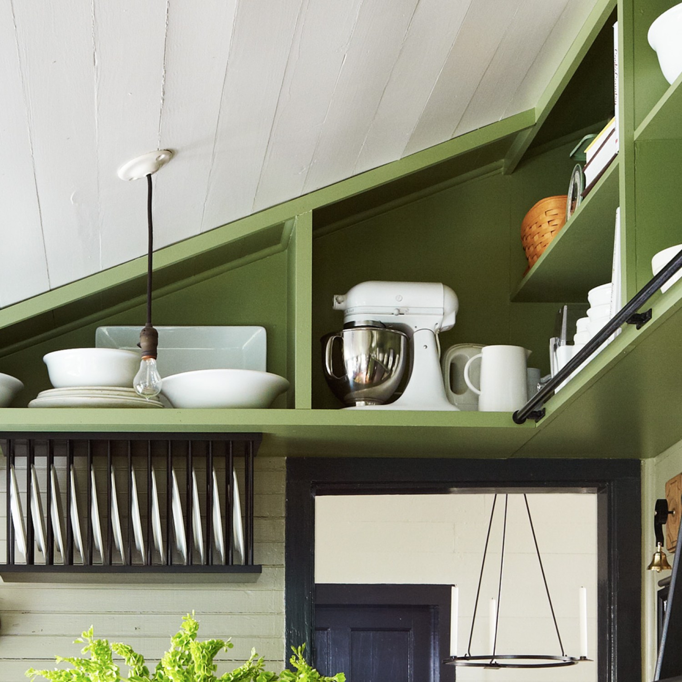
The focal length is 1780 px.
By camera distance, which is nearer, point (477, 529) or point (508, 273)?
point (508, 273)

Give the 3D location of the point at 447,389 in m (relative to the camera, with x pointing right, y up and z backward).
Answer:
(0.26, -0.12, -4.37)

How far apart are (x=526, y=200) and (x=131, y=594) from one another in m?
1.48

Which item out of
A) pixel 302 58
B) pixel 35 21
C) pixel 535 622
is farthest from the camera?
pixel 535 622

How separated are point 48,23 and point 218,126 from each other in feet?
2.72

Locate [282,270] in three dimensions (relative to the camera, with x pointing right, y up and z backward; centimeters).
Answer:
(-15, 19, -469)

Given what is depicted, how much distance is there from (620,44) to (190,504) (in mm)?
1719

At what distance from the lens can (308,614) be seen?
174 inches

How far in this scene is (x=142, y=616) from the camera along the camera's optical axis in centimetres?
439

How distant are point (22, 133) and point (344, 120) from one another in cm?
85

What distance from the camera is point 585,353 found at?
9.85 ft

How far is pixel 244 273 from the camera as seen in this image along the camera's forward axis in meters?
4.67

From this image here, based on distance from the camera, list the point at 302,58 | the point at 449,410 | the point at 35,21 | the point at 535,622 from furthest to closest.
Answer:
the point at 535,622 > the point at 449,410 > the point at 302,58 > the point at 35,21

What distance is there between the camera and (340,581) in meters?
8.48

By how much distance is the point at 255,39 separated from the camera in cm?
294

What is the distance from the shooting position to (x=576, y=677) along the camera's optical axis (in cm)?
859

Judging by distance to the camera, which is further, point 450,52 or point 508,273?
point 508,273

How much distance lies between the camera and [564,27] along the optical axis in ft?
12.1

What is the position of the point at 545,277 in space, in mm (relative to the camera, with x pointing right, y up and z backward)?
(501, 157, -4366)

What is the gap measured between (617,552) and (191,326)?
1.23m

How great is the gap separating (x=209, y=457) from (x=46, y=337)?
1.97 ft

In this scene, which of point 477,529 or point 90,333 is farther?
point 477,529

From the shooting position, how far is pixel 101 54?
2761mm
